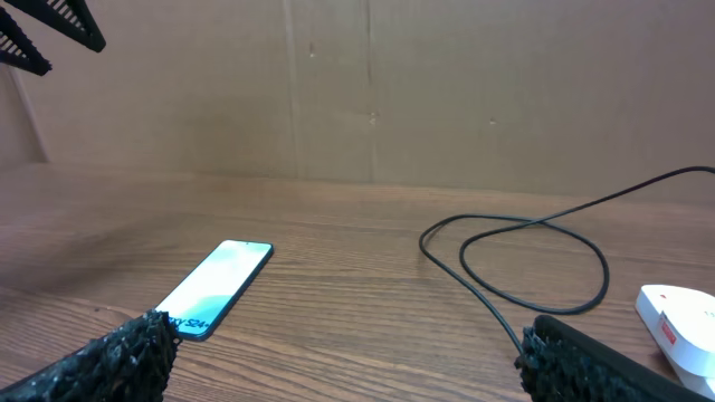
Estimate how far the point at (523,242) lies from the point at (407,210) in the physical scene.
169 mm
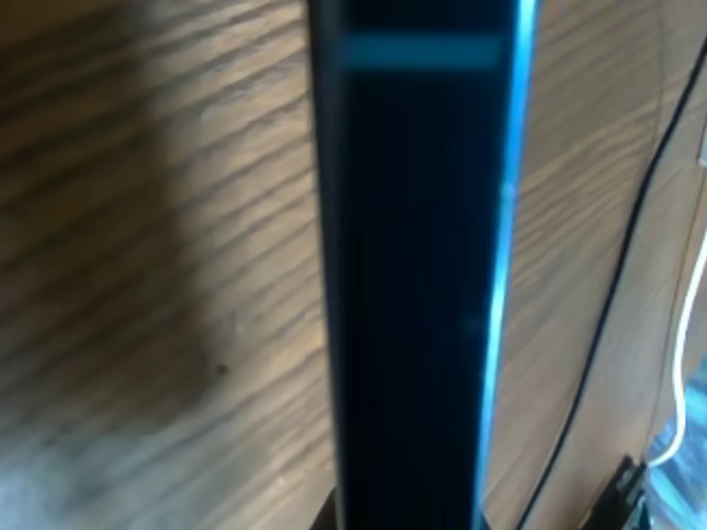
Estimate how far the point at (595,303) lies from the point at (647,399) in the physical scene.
246 mm
